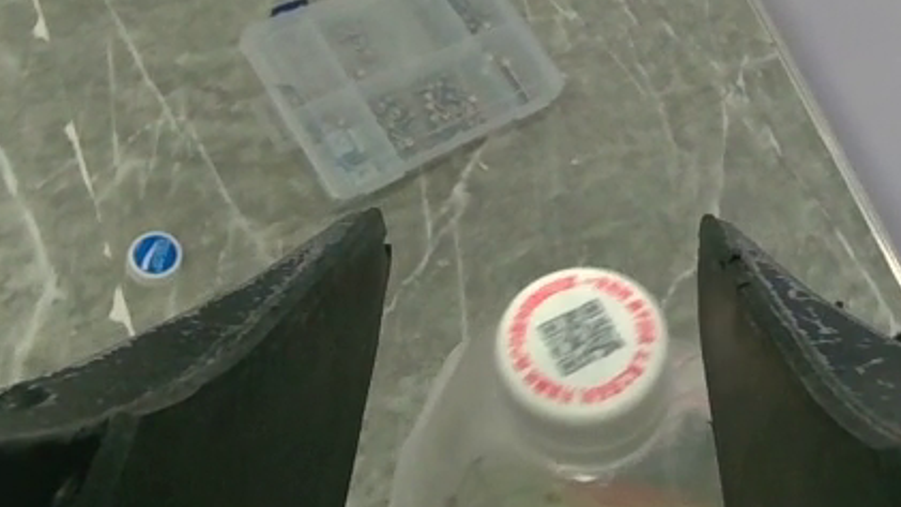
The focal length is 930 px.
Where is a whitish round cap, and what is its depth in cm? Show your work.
Position in the image: (585, 339)
Edges: (582, 268), (582, 461)
Size in pixels = 461 - 268 = 193 px
Physical size: about 3.2 cm
Depth = focal length * physical size / size in pixels = 930 * 3.2 / 193 = 15.4 cm
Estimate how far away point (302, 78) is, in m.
0.623
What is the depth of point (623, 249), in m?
0.715
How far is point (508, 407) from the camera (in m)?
0.157
